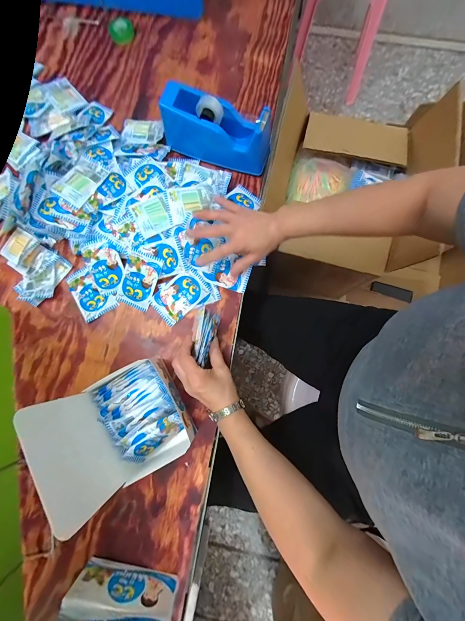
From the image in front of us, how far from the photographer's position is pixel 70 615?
1.068 feet

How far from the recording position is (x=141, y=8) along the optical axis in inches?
25.02

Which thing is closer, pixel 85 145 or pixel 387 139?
pixel 85 145

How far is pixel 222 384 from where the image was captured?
392 millimetres

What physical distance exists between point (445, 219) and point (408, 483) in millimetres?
305

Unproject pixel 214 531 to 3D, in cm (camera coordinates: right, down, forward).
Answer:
(-6.7, 81.0, 94.6)

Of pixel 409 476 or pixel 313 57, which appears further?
pixel 313 57

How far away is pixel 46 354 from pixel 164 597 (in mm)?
422

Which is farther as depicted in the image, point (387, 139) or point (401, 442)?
point (387, 139)

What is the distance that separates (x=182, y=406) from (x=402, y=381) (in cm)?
31.6

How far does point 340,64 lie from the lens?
58.27 inches

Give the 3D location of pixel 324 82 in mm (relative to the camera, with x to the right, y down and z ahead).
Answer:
(503, -1245, 1408)

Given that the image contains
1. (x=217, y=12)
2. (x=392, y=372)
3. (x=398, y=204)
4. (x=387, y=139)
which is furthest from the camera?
(x=387, y=139)

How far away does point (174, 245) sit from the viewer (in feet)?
1.551

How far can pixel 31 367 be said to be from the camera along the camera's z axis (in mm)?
469

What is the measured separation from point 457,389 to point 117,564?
535 millimetres

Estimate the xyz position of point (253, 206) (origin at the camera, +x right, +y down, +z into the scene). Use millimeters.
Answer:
(41, -205, 507)

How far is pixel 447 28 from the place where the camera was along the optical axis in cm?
139.0

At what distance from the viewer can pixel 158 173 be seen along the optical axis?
1.613ft

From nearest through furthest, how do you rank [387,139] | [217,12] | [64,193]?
[64,193]
[217,12]
[387,139]

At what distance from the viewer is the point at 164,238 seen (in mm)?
475

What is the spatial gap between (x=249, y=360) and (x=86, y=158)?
0.835m

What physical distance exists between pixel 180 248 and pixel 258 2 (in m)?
0.682
